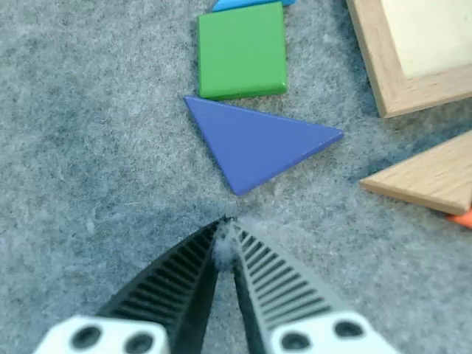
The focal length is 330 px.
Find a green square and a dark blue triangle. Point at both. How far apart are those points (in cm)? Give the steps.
Green square: at (242, 49), depth: about 13.1 cm
Dark blue triangle: at (262, 144), depth: about 12.6 cm
Gap in the image plane: about 3.8 cm
Depth gap = 13.1 - 12.6 = 0.5 cm
Distance = sqrt(gap in the image plane^2 + depth gap^2) = sqrt(3.8^2 + 0.5^2) = 3.8 cm
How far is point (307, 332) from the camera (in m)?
0.07
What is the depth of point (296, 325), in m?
0.07
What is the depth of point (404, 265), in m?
0.12
